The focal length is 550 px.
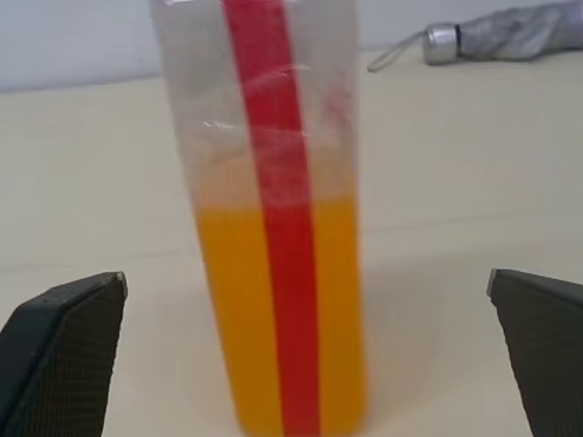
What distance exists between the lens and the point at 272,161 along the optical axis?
13.1cm

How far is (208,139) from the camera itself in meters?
0.13

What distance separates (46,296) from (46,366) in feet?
0.06

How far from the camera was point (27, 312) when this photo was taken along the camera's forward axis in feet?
0.24

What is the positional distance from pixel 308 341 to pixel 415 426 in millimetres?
56

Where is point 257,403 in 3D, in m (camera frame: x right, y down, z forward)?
(-0.010, 0.055, 0.161)

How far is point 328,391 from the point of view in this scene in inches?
6.31

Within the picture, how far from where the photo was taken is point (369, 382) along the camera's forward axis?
0.641 feet

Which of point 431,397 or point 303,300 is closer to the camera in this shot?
point 303,300

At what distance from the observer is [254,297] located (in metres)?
0.14

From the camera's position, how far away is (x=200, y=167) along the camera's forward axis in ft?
0.43

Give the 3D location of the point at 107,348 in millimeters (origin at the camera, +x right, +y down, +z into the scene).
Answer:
(-31, 22, 90)

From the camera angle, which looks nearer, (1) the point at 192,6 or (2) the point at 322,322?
(1) the point at 192,6

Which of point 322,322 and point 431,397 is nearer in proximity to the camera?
point 322,322

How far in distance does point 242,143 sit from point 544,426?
84 mm

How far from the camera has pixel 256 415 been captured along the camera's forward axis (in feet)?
0.54
